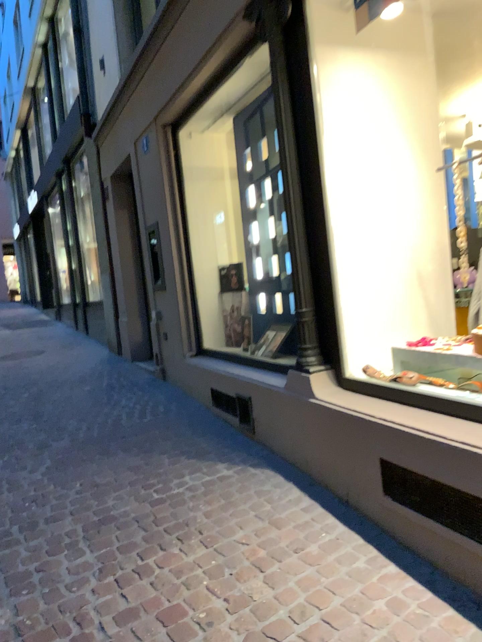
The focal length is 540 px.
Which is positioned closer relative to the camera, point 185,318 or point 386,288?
point 386,288

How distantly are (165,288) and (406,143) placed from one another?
8.85 ft

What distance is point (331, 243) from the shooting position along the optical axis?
2768 mm

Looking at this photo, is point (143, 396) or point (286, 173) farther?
point (143, 396)

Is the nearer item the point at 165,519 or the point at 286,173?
the point at 165,519

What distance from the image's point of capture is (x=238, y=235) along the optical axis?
4.85 m

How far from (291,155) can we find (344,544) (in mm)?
1897

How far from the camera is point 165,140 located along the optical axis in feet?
15.4

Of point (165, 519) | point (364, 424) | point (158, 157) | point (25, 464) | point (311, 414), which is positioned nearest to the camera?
point (364, 424)

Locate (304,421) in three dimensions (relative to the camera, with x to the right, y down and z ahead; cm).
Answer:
(34, 58, 287)

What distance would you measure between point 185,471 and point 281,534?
36.8 inches

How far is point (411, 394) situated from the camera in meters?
2.31

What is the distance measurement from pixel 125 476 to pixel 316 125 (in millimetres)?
2243

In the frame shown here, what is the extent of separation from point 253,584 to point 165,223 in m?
3.39

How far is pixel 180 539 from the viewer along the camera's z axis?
241 centimetres

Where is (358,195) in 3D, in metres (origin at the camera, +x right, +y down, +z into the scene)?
(0.63, -0.63, 2.83)

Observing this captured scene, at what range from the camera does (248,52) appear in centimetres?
333

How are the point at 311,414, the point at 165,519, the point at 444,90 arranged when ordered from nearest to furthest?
the point at 165,519 → the point at 311,414 → the point at 444,90

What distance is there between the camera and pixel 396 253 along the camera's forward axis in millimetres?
2939

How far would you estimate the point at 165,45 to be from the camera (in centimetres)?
407

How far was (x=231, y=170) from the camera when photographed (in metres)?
4.89

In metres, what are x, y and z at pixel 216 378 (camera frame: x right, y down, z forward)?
(-0.19, 0.51, 4.18)

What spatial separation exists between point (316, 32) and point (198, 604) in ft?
8.87
